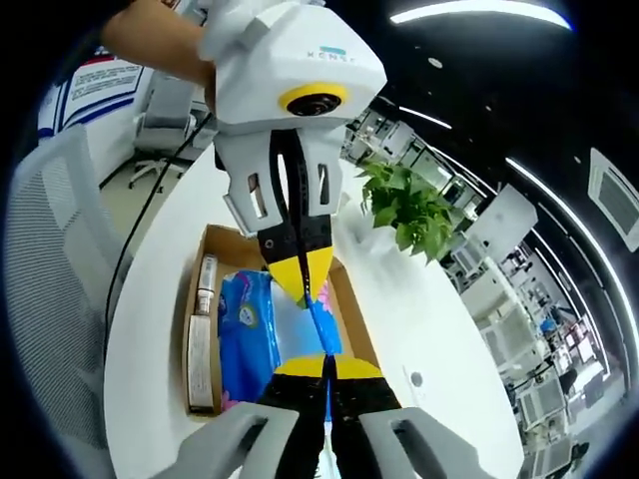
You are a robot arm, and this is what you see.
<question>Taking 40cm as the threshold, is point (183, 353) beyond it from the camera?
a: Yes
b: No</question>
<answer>b</answer>
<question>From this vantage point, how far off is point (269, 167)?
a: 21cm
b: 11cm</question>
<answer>b</answer>
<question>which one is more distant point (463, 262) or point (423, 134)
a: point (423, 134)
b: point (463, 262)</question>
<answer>a</answer>
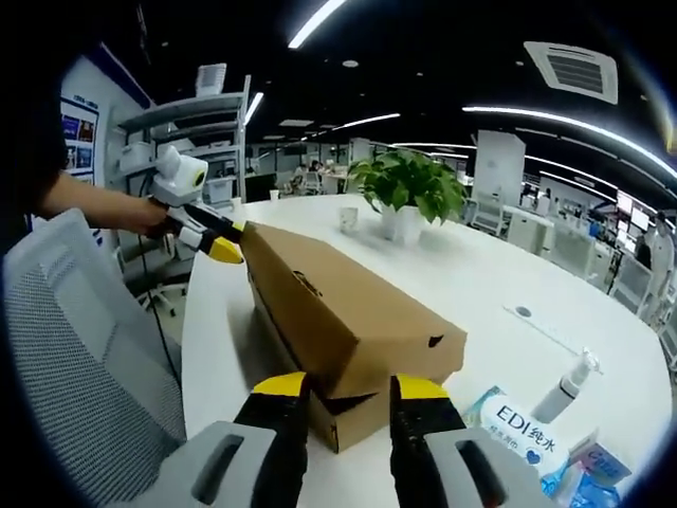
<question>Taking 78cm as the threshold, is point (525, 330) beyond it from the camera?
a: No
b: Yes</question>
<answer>a</answer>
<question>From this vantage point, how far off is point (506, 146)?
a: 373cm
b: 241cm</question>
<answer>a</answer>
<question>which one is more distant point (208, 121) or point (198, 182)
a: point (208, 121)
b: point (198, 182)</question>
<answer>a</answer>
